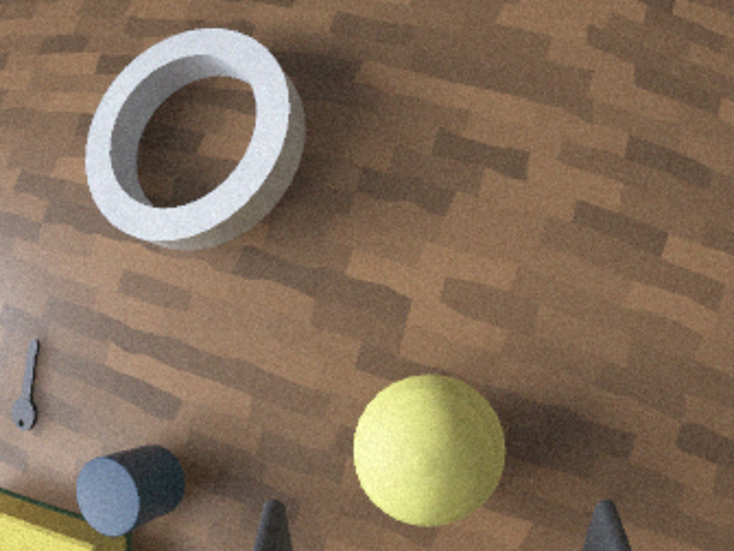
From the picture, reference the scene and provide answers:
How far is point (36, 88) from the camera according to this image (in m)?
0.308

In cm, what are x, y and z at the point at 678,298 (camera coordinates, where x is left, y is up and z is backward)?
(-13.2, -0.5, -22.6)

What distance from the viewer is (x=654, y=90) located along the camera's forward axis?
0.241 metres

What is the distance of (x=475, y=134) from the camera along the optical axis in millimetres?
252

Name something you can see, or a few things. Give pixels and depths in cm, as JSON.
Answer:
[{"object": "key", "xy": [25, 403], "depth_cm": 27.5}, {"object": "cylinder", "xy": [129, 488], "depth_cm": 21.6}, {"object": "ball", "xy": [429, 451], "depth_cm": 18.2}]

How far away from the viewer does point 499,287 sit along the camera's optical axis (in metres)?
0.241

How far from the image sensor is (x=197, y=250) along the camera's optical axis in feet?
0.884

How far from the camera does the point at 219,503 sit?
0.821 feet

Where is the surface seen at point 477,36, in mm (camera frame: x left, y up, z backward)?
(-50, 114, -259)

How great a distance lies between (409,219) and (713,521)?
189 millimetres

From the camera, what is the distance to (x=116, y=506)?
0.710 ft

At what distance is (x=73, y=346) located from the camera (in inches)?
10.91
